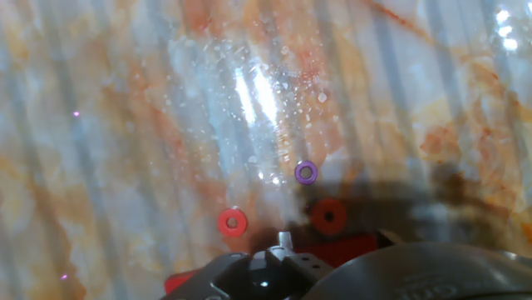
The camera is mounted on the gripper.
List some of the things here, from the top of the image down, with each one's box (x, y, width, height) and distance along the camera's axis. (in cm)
1. red ring: [311, 198, 36, 38]; 32.2 cm
2. red ring: [218, 208, 29, 30]; 32.2 cm

